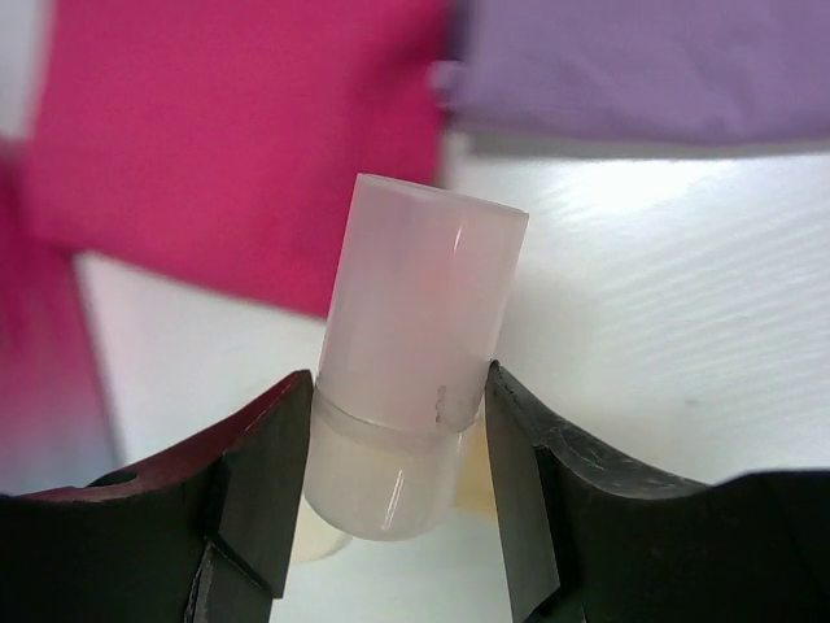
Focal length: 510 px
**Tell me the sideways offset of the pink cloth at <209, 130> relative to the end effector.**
4.4 in to the left

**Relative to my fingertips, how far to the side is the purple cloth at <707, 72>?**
4.7 in to the right

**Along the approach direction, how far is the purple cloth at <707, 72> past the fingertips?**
4.6 in

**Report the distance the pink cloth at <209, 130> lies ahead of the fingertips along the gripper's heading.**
7.4 in

